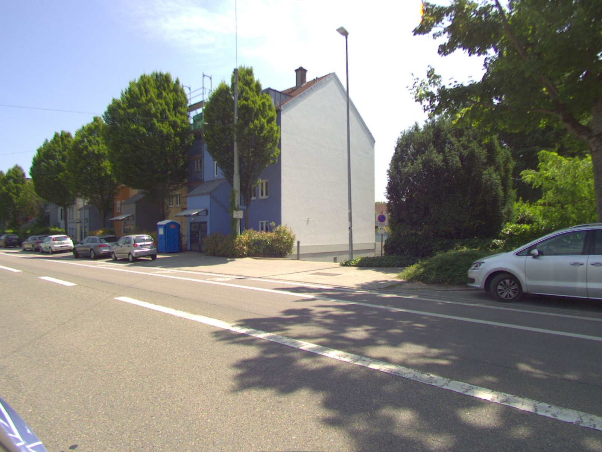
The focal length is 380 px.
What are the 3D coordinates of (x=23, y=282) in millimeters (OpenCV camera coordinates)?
(-8464, 1664, 11445)

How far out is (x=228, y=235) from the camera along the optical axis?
22363mm

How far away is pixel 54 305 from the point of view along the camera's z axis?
7.57 m

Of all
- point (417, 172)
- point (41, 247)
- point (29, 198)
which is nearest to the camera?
point (417, 172)

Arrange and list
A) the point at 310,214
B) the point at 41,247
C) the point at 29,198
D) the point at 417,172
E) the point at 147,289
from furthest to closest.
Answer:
the point at 29,198, the point at 41,247, the point at 310,214, the point at 417,172, the point at 147,289

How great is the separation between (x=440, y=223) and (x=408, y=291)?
654 centimetres

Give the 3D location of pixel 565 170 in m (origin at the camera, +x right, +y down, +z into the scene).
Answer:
(9.71, -1.98, 13.78)

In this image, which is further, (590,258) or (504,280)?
(504,280)

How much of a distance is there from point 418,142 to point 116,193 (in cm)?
3138

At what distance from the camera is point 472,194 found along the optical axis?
50.3 ft

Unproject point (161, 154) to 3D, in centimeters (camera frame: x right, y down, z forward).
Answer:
(-1063, -532, 2873)

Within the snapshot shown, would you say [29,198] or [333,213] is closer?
[333,213]

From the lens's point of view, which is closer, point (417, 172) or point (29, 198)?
point (417, 172)

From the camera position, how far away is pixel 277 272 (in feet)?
49.6

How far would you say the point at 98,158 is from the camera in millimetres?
34932

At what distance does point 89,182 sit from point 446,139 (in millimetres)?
32299

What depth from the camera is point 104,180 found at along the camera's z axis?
36.1 meters

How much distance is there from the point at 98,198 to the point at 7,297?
3036 centimetres

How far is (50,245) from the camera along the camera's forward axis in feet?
102

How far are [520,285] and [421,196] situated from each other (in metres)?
8.33

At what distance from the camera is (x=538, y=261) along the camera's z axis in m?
7.86

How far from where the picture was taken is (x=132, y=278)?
12.8 meters

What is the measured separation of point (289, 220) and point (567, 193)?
1581 cm
